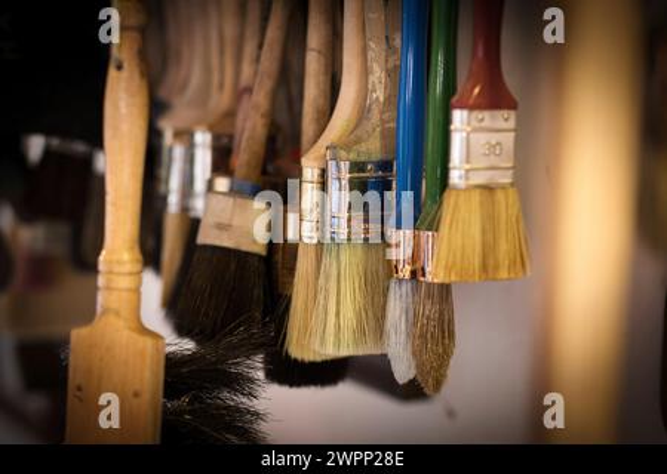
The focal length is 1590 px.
Please tell me the depth of pixel (350, 138) as seen from the camera.
(1) 73.4 cm
(2) 41.4 cm
1
I'd like to know the distance between the yellow bristle at (304, 304) and pixel (630, 171).
(1) 16.8 cm
(2) 153.9 cm
(3) 35.2 cm
(4) 73.6 cm
1
How much distance separates the camera from pixel (630, 171)?
(1) 113.2 cm
(2) 75.9 cm
2
What is the depth value of the yellow bristle at (304, 304)?
(1) 324.2 cm
(2) 673.2 cm
(3) 156.2 cm
(4) 75.2 cm
4
